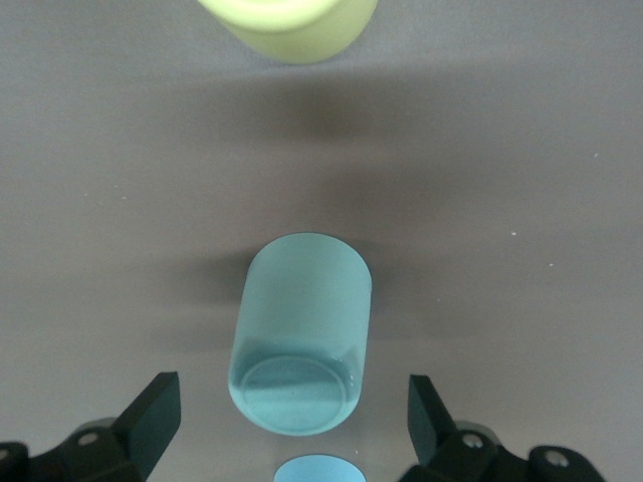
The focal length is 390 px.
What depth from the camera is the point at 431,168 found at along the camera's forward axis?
0.664 feet

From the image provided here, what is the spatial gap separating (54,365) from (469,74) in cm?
31.6

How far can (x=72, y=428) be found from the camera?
0.295 m

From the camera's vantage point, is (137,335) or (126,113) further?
(137,335)

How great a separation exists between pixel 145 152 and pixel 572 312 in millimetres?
265

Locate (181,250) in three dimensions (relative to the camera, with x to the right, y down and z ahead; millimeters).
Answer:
(-83, 5, 227)

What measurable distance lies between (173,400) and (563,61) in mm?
223

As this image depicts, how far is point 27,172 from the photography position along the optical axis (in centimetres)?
20.9

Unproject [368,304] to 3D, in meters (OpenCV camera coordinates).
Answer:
(0.024, 0.034, 0.211)

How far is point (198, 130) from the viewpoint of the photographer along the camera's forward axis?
19.7 cm

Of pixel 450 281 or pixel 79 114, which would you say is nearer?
pixel 79 114

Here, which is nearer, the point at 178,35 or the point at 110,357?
the point at 178,35

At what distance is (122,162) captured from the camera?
0.205 m

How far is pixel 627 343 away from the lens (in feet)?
0.809

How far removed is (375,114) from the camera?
192mm

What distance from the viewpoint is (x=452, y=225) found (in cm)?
21.6

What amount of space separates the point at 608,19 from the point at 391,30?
96mm

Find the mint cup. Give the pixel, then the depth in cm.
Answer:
[301,336], 15.4 cm
